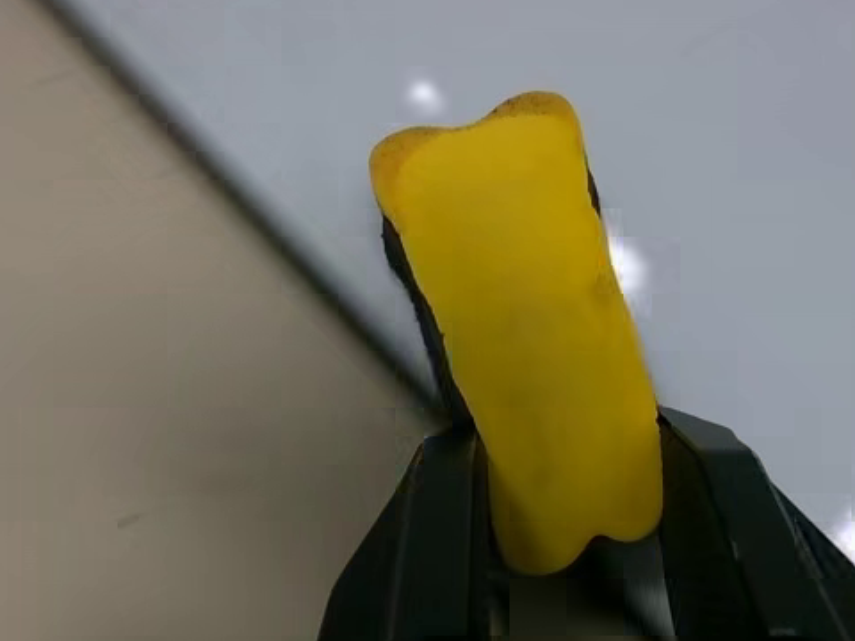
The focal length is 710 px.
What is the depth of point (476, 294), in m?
0.09
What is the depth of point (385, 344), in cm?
12.0
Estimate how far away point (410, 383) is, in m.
0.12
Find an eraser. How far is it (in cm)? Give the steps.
Pixel: (528, 326)
Endpoints: (465, 125), (584, 548)
Size in pixels = sqrt((584 - 465)^2 + (548 - 125)^2) = 439 px
Actual size: about 5.8 cm
Distance = focal length * actual size / size in pixels = 710 * 5.8 / 439 = 9.4 cm
